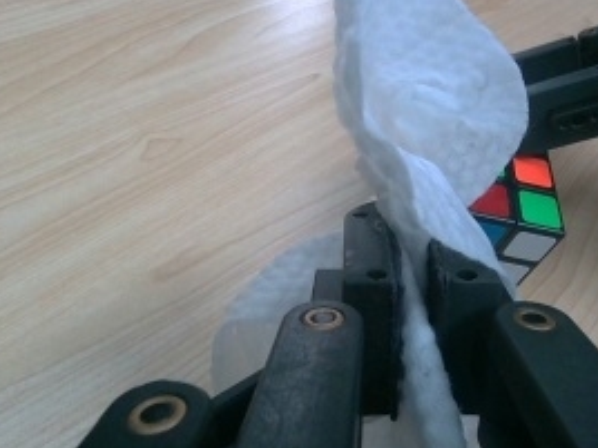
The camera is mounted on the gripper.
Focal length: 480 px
Operator: Camera-to-cube seen at (523, 197) range?
Robot: 15.6 centimetres
Operator: Tell me which of the wipe seen at (429, 105) and the surface at (422, 335) sits nearer to the lens.
Robot: the surface at (422, 335)
Operator: Of the two, the surface at (103, 203) and the surface at (478, 183), which is closest to the camera?
Robot: the surface at (478, 183)
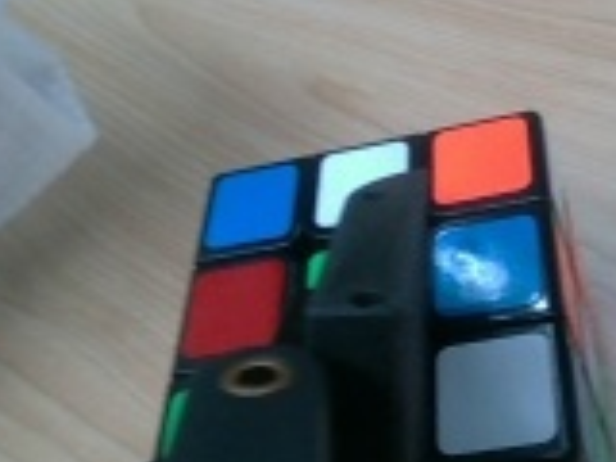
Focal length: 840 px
Operator: Camera-to-cube seen at (487, 271) range?
Robot: 9.5 centimetres
Operator: Tell me which of the surface at (544, 259) and the surface at (128, 148) sits nearer to the lens.
Robot: the surface at (544, 259)
Operator: Of the two, the surface at (294, 379) and the surface at (152, 225), which is closest to the camera?
Robot: the surface at (294, 379)
